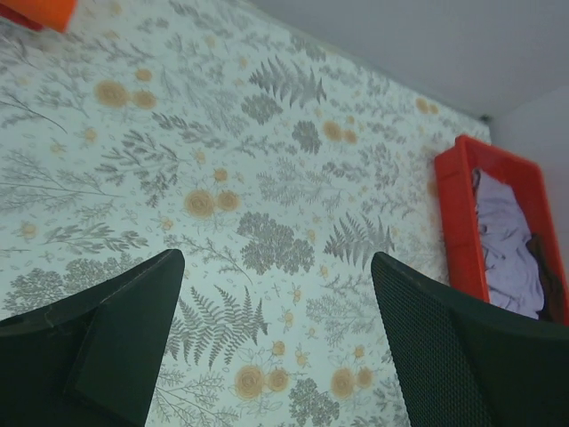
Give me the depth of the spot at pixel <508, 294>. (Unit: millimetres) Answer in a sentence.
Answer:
From where the picture was taken, the spot at pixel <508, 294> is about 652 millimeters away.
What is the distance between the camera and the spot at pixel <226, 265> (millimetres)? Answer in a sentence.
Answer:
The spot at pixel <226, 265> appears at a camera distance of 463 millimeters.
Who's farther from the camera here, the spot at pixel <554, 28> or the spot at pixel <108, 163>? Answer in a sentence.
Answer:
Between the spot at pixel <554, 28> and the spot at pixel <108, 163>, the more distant from the lens is the spot at pixel <554, 28>.
